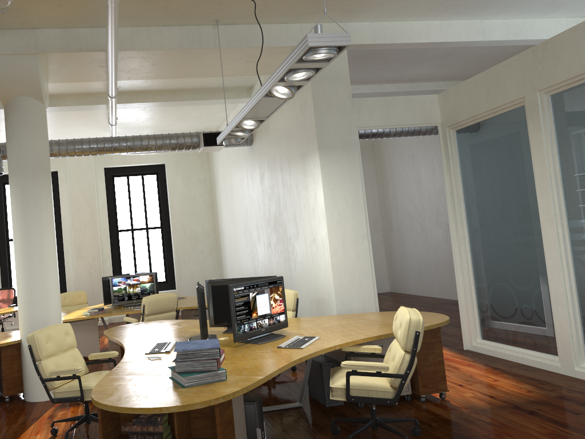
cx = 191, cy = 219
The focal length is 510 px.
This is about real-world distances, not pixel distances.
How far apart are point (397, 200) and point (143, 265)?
426 inches

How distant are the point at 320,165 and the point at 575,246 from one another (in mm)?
2787

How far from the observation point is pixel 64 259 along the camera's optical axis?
41.5 feet

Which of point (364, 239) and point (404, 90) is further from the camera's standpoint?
point (404, 90)

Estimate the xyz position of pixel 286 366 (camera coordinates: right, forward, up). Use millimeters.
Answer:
(692, 3681, -1069)

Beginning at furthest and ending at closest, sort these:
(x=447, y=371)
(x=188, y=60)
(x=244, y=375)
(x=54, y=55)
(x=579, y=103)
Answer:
1. (x=188, y=60)
2. (x=54, y=55)
3. (x=447, y=371)
4. (x=579, y=103)
5. (x=244, y=375)

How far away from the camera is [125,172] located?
1322 centimetres

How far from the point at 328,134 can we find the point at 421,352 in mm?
2979

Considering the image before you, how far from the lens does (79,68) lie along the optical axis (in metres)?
6.66

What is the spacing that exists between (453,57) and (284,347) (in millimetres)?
6751

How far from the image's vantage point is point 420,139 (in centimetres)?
1201

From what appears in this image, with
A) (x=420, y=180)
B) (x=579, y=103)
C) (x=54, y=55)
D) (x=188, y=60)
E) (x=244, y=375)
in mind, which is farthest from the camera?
(x=420, y=180)

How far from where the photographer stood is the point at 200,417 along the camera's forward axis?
3.39m

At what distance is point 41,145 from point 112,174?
6851mm

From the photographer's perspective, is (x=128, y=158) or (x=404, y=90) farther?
(x=128, y=158)

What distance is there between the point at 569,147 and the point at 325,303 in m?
3.15

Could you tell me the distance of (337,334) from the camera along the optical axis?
4.66 meters

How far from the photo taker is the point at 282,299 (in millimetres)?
4980

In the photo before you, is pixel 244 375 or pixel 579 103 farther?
pixel 579 103

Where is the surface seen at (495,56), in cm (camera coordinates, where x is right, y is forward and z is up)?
(517, 863, 278)

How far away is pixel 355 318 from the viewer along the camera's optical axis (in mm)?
5468

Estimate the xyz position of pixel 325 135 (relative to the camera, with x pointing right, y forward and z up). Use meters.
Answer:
(1.74, 6.54, 1.09)

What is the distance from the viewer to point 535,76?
528 cm
